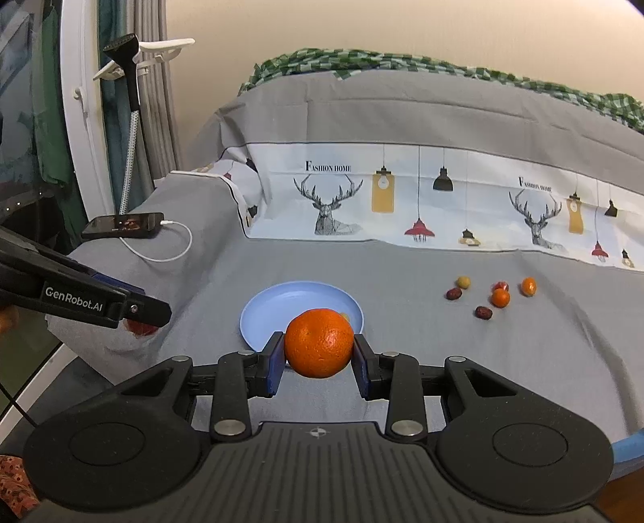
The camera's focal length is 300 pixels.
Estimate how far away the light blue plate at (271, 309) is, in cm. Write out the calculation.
Real span: about 20.0 cm
Edges: (240, 322), (356, 301)
Span in pixels = sqrt((356 - 240)^2 + (322 - 301)^2) = 118 px
Depth = focal length * real span / span in pixels = 300 * 20.0 / 118 = 50.8 cm
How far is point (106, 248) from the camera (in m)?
0.415
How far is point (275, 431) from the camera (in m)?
0.057
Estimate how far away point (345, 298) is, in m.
0.528
